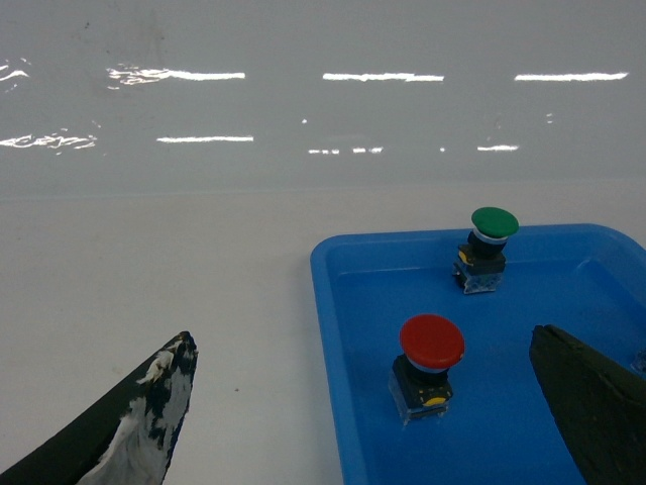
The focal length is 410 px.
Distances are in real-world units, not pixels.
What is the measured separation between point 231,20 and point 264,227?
23.4cm

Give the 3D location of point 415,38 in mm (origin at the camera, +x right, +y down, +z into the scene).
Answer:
(100, -258, 482)

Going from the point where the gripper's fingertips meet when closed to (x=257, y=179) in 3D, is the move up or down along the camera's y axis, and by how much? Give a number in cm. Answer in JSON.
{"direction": "up", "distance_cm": 11.6}

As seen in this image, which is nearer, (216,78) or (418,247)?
(418,247)

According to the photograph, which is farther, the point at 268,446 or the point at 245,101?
the point at 245,101

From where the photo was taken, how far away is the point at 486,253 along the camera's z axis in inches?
13.76

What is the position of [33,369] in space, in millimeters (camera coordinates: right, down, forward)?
(-224, 87, 303)

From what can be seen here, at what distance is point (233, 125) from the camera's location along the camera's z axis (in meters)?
0.487

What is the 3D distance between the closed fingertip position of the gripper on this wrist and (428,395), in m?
0.171

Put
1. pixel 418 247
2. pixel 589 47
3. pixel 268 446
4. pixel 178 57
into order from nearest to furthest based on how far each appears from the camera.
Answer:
pixel 268 446 → pixel 418 247 → pixel 178 57 → pixel 589 47

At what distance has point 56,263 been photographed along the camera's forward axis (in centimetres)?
39.1

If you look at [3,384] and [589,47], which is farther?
[589,47]

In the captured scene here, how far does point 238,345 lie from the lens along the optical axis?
0.326 m

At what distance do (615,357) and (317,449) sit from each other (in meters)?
0.257

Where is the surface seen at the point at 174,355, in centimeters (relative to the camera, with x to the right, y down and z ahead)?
(-3.3, 2.2, 8.6)

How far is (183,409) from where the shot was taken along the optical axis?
9.0 cm

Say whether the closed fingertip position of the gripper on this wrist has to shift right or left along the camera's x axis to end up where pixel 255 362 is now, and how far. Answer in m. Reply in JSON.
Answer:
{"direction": "left", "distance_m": 0.068}

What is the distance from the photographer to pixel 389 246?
1.264ft

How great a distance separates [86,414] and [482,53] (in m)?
0.563

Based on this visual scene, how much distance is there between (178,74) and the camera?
1.510 ft

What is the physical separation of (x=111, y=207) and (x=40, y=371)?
221 millimetres

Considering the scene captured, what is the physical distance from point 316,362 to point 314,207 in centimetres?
22.1

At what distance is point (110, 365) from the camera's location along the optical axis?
0.308 meters

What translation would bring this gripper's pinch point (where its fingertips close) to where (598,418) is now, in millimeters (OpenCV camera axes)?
(44, 10, -21)

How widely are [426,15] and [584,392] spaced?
1.649ft

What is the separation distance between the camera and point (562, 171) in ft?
1.880

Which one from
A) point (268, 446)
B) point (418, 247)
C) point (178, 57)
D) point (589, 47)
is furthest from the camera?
point (589, 47)
